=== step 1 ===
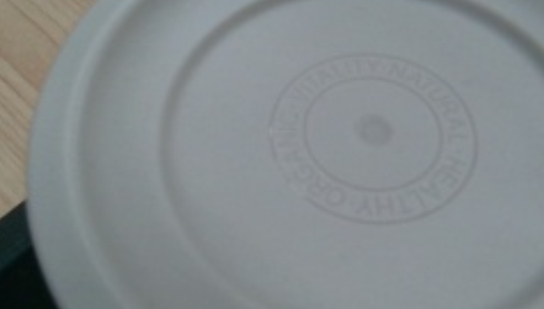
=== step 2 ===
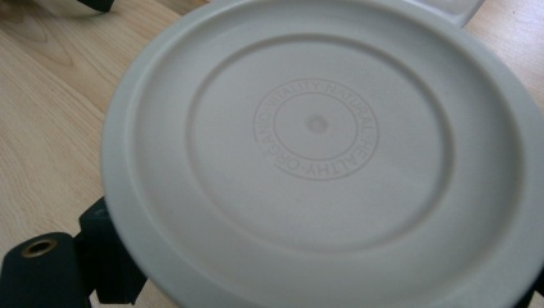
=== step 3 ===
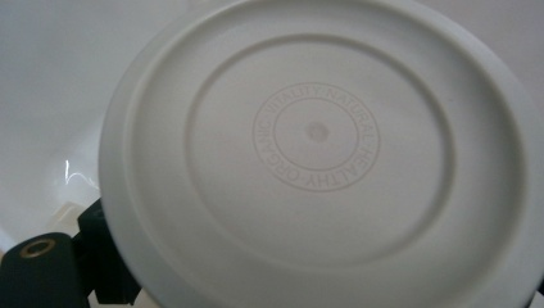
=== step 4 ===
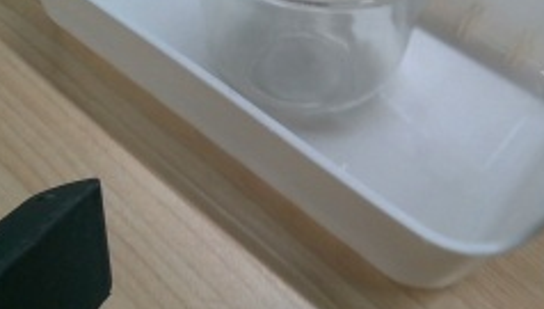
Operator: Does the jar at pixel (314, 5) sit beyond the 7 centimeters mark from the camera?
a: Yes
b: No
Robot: a: Yes
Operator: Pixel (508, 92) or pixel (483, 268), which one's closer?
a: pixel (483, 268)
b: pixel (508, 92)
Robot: a: pixel (483, 268)
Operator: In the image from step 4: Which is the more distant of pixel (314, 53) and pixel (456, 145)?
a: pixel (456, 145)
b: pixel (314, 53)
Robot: a: pixel (456, 145)
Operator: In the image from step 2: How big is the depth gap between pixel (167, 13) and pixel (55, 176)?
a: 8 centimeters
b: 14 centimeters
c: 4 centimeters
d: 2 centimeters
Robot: a: 8 centimeters
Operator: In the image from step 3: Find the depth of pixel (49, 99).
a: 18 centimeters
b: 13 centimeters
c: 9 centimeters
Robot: b: 13 centimeters
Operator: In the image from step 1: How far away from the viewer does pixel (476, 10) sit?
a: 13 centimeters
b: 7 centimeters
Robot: b: 7 centimeters
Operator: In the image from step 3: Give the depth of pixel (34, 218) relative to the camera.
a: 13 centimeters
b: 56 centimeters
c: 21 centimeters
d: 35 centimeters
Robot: a: 13 centimeters
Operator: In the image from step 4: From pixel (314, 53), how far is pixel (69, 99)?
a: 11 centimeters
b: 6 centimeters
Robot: a: 11 centimeters
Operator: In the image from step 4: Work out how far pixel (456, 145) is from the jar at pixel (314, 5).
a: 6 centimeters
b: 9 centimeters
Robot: b: 9 centimeters
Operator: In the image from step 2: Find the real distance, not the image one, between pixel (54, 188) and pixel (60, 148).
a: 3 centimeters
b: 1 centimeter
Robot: a: 3 centimeters
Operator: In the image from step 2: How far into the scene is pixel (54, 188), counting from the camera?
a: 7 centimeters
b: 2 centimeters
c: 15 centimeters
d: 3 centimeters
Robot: c: 15 centimeters
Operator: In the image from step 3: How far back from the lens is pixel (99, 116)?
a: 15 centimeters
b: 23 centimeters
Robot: a: 15 centimeters
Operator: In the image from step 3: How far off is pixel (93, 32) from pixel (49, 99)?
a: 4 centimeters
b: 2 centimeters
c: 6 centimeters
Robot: a: 4 centimeters
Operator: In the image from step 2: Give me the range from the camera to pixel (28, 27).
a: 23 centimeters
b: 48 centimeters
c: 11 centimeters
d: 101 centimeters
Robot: a: 23 centimeters
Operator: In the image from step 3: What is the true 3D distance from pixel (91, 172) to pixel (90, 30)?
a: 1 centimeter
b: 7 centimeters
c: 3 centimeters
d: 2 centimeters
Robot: b: 7 centimeters
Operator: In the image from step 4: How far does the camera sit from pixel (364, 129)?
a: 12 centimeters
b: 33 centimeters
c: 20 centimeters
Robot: c: 20 centimeters
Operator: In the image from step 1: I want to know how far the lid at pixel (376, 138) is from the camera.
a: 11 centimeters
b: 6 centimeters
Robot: b: 6 centimeters
